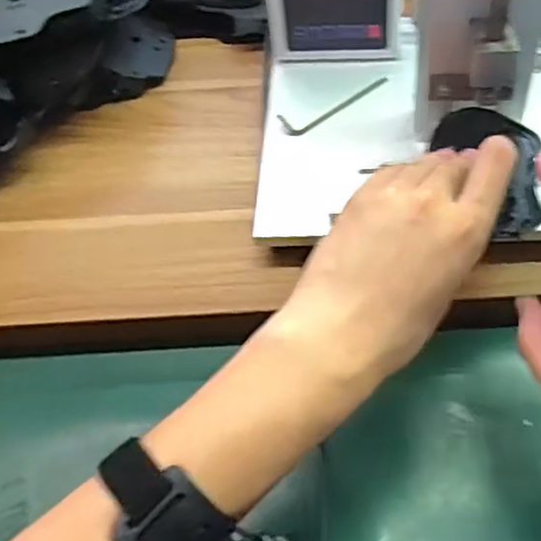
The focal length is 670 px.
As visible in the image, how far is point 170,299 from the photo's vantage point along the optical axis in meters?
0.474

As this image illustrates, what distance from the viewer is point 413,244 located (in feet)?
1.030

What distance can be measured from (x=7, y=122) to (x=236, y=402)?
0.352m

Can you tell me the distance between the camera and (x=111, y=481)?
11.47 inches

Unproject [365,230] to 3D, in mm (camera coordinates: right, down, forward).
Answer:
(46, -19, 323)

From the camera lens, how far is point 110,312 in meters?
0.470

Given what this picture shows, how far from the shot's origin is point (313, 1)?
530 mm

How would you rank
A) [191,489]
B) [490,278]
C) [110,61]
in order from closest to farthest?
[191,489] → [490,278] → [110,61]

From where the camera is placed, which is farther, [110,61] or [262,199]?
[110,61]

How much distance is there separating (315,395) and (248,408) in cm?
3.0

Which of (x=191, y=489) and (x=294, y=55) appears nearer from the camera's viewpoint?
(x=191, y=489)

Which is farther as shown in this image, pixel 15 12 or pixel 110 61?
pixel 110 61

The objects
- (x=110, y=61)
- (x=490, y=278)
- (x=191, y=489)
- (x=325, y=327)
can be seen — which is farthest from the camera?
(x=110, y=61)

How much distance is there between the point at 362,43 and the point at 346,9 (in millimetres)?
35

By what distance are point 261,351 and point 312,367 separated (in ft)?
0.083

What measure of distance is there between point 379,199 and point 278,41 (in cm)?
28.8

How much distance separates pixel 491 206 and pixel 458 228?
0.022 metres

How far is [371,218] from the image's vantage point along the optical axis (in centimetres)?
32.4

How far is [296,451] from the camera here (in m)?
0.299

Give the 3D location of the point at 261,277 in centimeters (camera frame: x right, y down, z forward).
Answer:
(-0.6, 0.4, 47.1)

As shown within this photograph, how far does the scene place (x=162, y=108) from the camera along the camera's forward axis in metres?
0.591

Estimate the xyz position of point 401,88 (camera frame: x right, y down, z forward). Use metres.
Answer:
(0.106, -0.147, 0.524)

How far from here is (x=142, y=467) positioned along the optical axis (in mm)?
292
